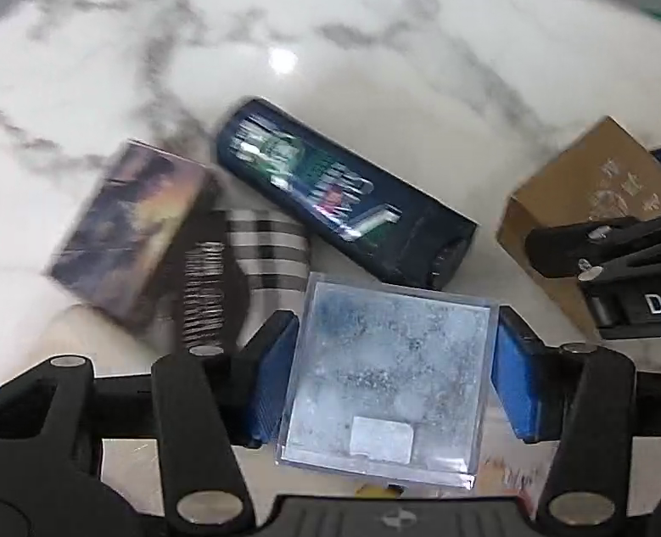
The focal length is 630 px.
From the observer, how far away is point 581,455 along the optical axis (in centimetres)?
7.2

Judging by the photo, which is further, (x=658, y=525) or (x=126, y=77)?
(x=126, y=77)

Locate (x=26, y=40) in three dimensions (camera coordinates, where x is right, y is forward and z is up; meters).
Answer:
(-0.218, 0.388, 0.151)

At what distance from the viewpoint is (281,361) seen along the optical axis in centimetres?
12.4

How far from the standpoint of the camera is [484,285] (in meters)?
0.262

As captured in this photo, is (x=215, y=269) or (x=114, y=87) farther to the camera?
(x=114, y=87)

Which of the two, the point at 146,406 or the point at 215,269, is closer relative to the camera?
the point at 146,406

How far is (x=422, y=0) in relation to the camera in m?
0.340

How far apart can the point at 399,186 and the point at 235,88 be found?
12.9 centimetres

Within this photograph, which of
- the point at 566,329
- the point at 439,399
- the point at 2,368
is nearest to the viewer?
the point at 439,399

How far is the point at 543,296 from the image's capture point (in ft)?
0.835

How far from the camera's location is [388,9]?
0.340m

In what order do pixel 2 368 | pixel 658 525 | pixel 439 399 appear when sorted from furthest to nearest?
pixel 2 368 > pixel 439 399 > pixel 658 525

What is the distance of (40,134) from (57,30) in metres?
0.094

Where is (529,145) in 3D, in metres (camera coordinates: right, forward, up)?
(0.095, 0.287, 0.058)

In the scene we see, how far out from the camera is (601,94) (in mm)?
292

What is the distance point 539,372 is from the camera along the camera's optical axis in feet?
0.344

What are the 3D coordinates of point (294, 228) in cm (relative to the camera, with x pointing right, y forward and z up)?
(-1.5, 26.9, 1.7)

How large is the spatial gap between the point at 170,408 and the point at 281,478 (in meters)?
0.161

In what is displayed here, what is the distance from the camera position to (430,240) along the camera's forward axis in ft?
0.796

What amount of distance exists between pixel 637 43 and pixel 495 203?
134 millimetres

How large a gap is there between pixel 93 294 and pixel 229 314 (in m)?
0.071
